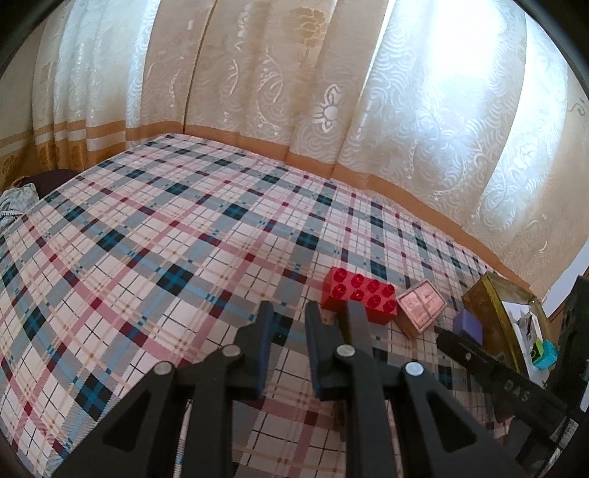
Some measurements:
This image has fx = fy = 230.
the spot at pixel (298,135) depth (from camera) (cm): 34
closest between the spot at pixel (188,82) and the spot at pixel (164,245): spot at pixel (164,245)
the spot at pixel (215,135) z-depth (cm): 38
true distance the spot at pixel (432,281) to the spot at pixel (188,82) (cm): 53
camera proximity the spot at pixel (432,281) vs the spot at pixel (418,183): spot at pixel (432,281)
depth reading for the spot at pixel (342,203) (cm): 33
